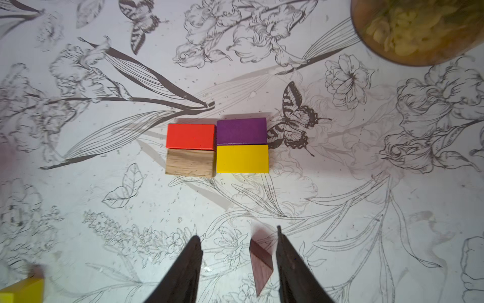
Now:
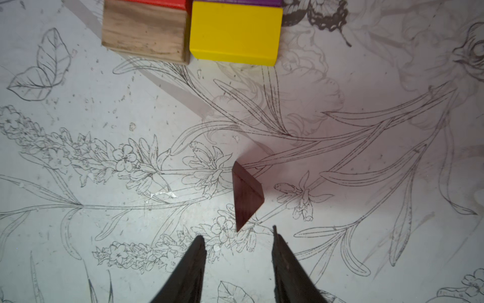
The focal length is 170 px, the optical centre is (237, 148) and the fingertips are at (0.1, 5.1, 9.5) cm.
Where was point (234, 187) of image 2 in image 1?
[251, 260]
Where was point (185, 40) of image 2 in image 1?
[214, 167]
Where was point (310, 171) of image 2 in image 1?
[305, 241]
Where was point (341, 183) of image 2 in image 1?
[330, 249]
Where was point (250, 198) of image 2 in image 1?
[263, 269]
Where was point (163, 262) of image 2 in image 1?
out of view
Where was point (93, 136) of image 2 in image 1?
[153, 229]
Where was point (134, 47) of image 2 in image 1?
[184, 173]
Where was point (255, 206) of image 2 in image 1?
[267, 274]
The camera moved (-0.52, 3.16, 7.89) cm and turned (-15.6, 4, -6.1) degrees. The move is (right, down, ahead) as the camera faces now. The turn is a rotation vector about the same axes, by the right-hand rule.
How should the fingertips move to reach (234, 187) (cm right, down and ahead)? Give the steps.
Match in image 1: (251, 260)
Lens distortion: small, but non-square pixels can throw off triangulation
Depth ~ 11.2 cm
Right of the camera ~ -0.2 cm
Down from the camera ~ 2.4 cm
From the fingertips = (right, down, depth) - fingertips = (-0.2, 2.4, 11.2) - (0.1, 5.1, 9.5) = (-0.3, -2.7, 1.7) cm
Between the fingers? no
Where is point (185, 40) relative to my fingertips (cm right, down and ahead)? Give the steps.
Match in image 1: (214, 167)
Lens distortion: small, but non-square pixels can throw off triangulation
Depth ~ 12.0 cm
Right of the camera ~ -3.7 cm
Down from the camera ~ -7.1 cm
From the fingertips = (right, down, depth) - fingertips = (-3.7, -7.1, 12.0) - (0.1, 5.1, 9.5) = (-3.8, -12.2, 2.5) cm
Between the fingers? no
